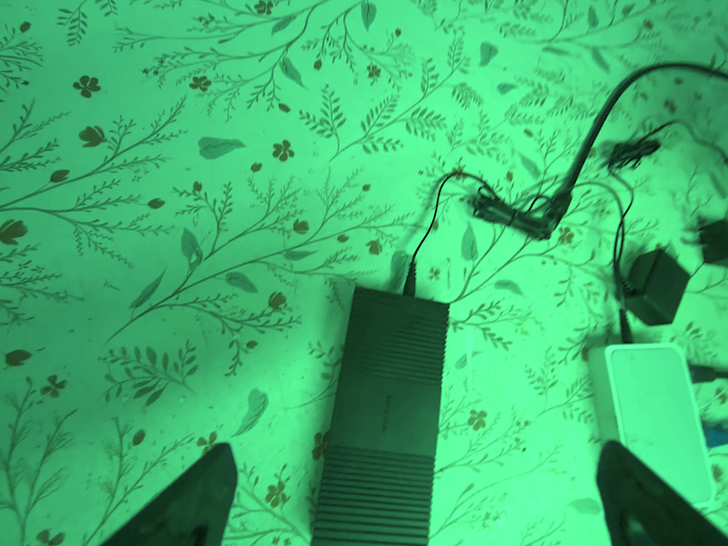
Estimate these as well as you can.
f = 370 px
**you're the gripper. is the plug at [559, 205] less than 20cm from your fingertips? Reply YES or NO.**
NO.

